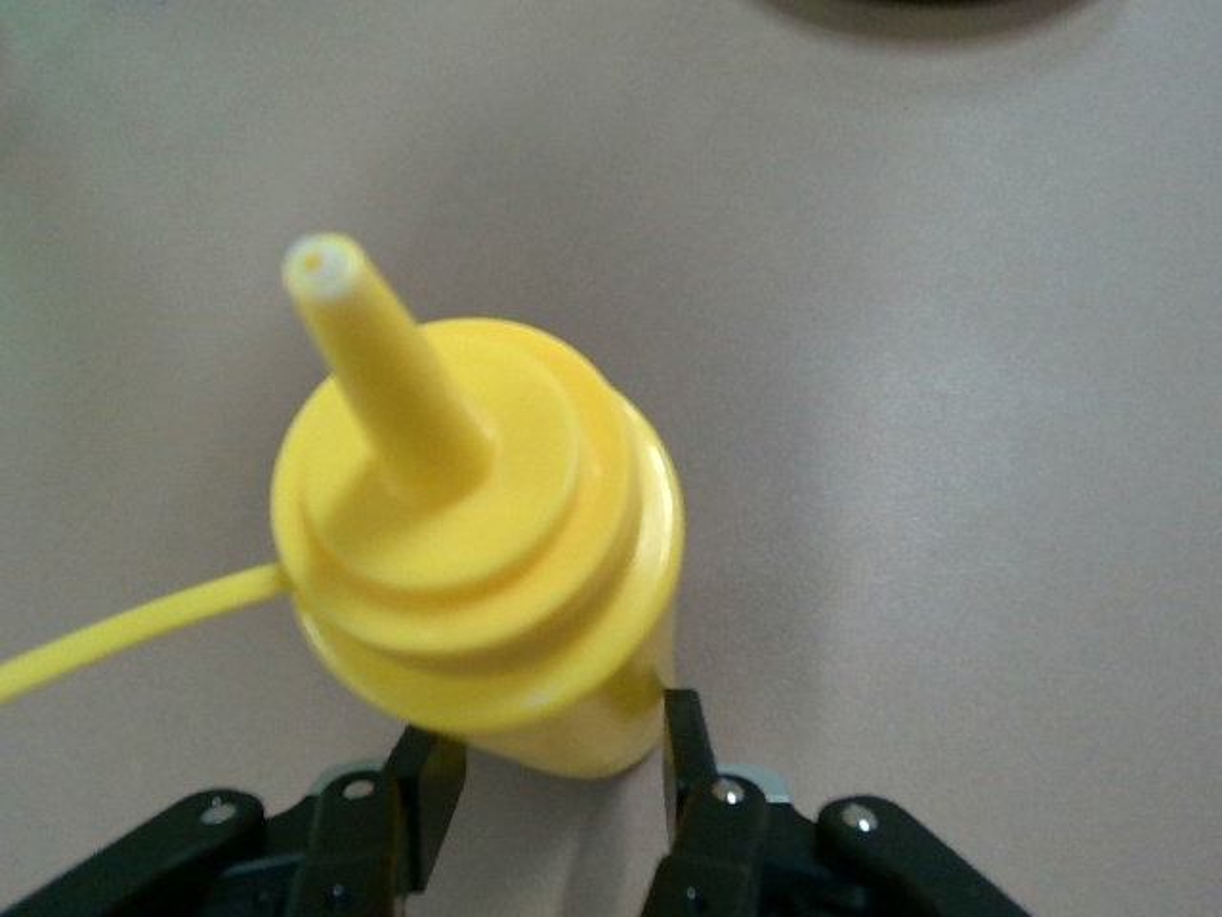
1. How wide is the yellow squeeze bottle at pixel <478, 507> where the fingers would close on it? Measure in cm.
Somewhere near 5.6 centimeters.
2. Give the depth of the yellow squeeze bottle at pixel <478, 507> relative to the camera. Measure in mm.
About 88 millimeters from the camera.
